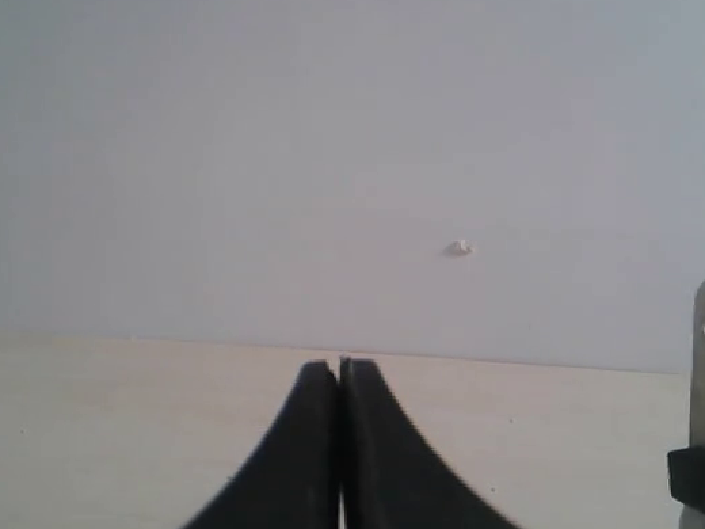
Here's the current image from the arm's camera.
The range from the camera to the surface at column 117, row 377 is 61.9 cm.
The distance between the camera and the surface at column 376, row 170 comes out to 61.5 cm.
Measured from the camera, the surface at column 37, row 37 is 55.6 cm away.
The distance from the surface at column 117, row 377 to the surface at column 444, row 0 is 44.3 cm.
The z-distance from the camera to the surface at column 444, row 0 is 55.2 cm.
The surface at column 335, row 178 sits 61.7 cm from the camera.
